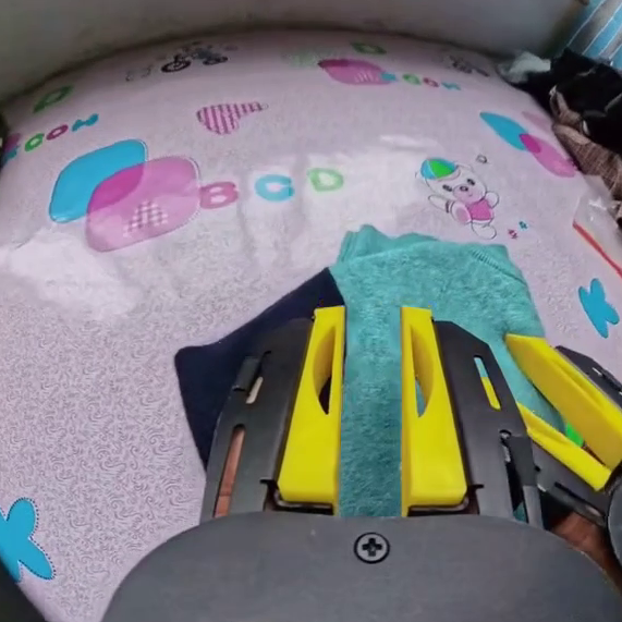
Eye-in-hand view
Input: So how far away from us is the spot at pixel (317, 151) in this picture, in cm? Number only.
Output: 38.8
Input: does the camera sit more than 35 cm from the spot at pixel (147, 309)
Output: no
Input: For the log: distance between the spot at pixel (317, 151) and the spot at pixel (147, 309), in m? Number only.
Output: 0.291
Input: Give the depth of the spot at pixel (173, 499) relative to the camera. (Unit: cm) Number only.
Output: 20.8
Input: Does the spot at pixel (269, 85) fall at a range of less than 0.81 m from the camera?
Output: yes
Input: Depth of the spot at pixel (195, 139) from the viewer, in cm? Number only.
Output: 38.4
